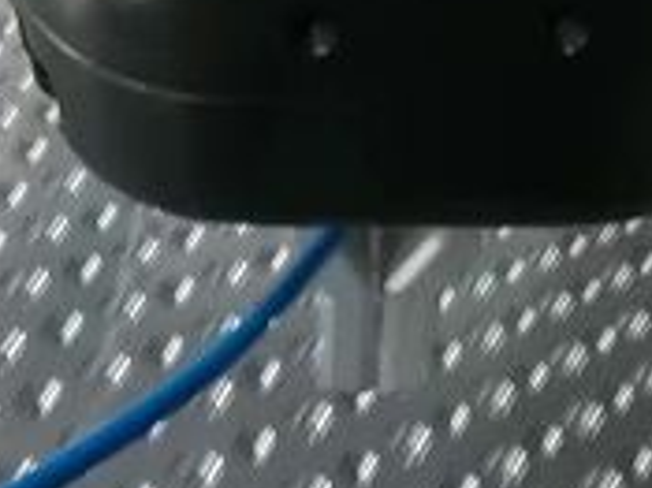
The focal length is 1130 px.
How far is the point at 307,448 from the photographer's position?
20.9cm

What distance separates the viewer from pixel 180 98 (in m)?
0.083

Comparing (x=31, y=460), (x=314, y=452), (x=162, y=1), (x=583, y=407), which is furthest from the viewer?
(x=583, y=407)

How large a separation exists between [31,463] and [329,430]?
2.26 inches

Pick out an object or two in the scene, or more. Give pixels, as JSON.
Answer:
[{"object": "cable", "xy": [50, 471]}]

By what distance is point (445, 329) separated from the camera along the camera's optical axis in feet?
0.830

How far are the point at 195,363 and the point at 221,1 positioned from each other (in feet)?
0.475

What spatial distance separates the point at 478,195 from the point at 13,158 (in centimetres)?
19.3

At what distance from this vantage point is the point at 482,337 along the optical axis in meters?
0.255

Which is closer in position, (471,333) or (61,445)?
(61,445)

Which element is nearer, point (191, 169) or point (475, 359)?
point (191, 169)

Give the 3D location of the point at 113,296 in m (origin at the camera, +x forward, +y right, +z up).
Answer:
(0.229, -0.043, -0.011)

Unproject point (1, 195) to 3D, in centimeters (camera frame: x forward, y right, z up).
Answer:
(24.8, -7.1, 1.1)

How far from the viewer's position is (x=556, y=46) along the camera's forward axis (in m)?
0.081

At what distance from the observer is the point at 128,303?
229 millimetres

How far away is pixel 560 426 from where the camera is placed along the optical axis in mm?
236

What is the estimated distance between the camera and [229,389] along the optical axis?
0.709 ft
